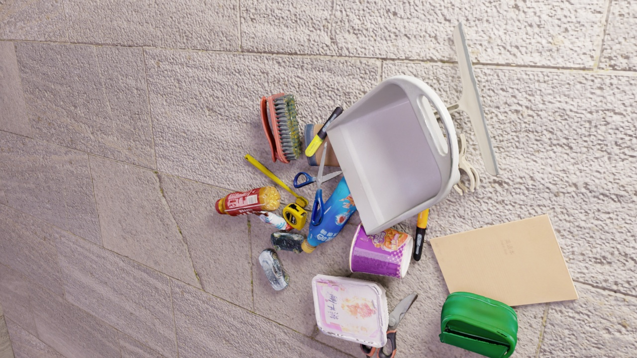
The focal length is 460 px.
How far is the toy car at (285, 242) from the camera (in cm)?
104.4
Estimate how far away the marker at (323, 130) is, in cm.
88.2
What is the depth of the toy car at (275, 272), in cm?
110.1
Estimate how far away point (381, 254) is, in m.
0.82
